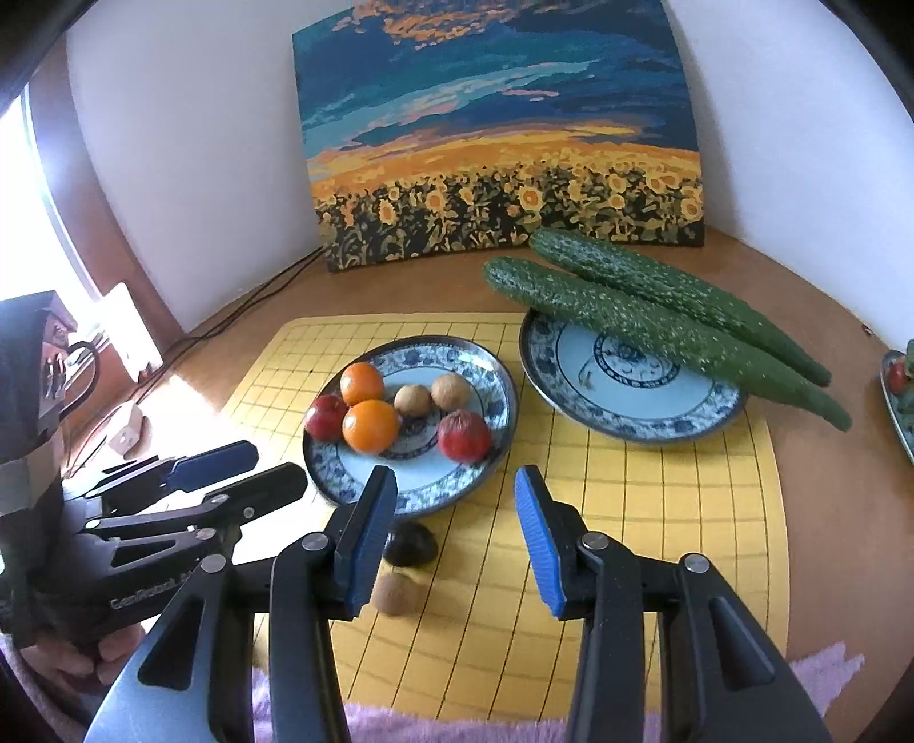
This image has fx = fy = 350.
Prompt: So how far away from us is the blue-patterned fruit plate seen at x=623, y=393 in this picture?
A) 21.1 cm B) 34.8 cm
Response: A

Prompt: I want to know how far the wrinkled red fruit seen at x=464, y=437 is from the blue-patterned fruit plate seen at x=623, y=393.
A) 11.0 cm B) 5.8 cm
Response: A

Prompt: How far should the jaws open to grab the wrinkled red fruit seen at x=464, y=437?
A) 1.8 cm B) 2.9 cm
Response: B

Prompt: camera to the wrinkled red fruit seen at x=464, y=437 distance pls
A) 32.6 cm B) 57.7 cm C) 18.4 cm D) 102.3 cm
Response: C

